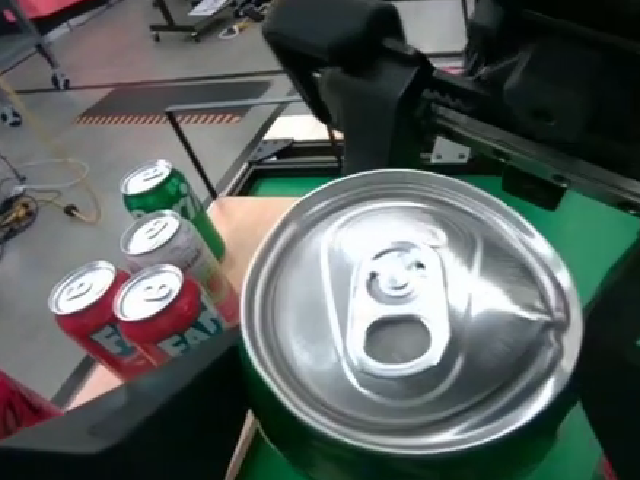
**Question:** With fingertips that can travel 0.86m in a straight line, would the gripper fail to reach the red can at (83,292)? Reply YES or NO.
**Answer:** NO.

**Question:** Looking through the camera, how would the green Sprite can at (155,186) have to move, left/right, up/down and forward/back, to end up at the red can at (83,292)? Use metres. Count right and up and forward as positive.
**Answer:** (-0.015, -0.098, -0.090)

